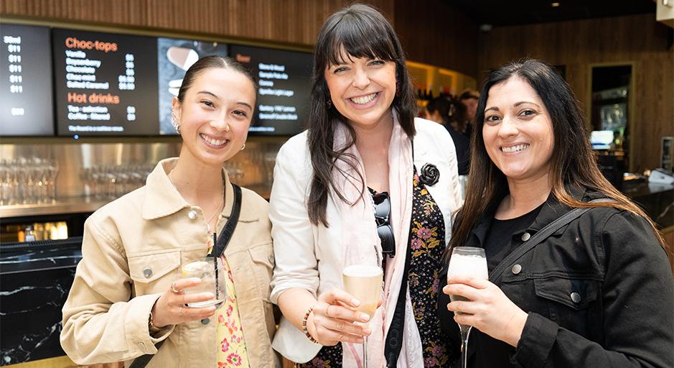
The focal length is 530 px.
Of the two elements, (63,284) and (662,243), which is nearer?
(662,243)

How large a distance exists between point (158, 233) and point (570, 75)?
9.19 metres

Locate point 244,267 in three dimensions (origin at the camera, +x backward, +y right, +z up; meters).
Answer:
(-1.70, -0.30, -0.27)

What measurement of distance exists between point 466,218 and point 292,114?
4.52 m

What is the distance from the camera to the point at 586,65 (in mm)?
9352

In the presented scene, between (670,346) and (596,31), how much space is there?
30.8 ft

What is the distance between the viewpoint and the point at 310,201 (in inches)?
69.5

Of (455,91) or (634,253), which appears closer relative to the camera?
(634,253)

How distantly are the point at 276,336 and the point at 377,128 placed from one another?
82 centimetres

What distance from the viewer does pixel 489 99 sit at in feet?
5.40

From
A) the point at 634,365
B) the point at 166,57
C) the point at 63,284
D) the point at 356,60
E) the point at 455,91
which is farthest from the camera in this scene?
the point at 455,91

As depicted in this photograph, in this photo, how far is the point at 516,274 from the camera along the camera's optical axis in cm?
144

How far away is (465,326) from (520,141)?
549 millimetres

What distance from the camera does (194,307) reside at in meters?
1.39

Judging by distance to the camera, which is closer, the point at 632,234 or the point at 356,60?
the point at 632,234

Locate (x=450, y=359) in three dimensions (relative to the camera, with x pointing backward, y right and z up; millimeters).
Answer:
(-1818, 389, -602)

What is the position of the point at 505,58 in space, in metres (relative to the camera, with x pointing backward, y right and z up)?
(-10.03, 3.19, 2.37)

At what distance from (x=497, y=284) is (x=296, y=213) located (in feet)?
2.22

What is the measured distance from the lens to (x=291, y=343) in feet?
5.69

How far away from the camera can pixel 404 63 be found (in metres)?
1.88

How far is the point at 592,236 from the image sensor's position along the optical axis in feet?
4.46

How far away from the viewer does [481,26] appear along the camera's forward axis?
32.5ft

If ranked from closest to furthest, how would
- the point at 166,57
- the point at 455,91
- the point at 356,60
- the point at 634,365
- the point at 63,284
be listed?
the point at 634,365 < the point at 356,60 < the point at 63,284 < the point at 166,57 < the point at 455,91
